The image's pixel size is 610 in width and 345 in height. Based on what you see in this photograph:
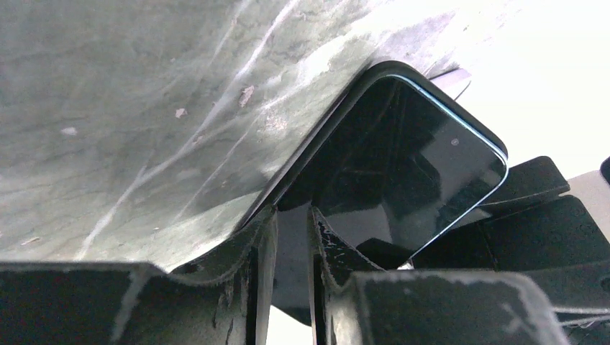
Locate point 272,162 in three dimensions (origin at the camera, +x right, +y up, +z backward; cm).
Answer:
(-1.4, 0.5, -13.6)

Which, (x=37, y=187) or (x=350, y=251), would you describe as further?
(x=350, y=251)

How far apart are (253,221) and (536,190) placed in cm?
15.5

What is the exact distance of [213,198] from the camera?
0.126 metres

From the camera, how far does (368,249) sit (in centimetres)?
17.8

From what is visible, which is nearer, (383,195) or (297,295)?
(383,195)

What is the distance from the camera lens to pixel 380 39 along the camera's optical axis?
0.113m

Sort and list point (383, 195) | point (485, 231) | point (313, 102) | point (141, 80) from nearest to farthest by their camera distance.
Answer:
point (141, 80) → point (313, 102) → point (383, 195) → point (485, 231)

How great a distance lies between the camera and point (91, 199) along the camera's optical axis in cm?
7.9

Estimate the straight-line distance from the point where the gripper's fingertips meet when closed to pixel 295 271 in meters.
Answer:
0.051

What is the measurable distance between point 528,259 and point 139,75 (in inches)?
7.91

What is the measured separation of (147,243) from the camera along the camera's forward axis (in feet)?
0.388

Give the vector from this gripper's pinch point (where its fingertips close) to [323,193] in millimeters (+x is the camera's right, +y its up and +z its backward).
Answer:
(15, 8, -3)

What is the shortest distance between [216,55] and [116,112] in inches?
0.94

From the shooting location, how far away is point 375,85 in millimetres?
123

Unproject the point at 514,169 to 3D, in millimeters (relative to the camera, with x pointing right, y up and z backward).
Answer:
(122, 3, -179)

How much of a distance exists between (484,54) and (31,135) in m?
0.289

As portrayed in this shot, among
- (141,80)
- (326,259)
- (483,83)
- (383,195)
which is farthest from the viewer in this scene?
(483,83)

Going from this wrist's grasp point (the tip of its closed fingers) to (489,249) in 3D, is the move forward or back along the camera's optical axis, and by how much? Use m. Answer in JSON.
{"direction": "forward", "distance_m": 0.034}

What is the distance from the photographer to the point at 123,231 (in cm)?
10.0

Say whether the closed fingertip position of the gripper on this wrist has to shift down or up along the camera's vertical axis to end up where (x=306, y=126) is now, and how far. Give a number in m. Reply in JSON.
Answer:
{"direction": "up", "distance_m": 0.037}

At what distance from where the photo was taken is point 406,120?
13.1 centimetres

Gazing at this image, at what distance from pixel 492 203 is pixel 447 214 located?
0.102ft

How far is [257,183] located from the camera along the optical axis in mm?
145

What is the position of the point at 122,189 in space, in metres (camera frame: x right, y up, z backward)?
(-0.049, -0.004, -0.084)

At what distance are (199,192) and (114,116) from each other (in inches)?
2.13
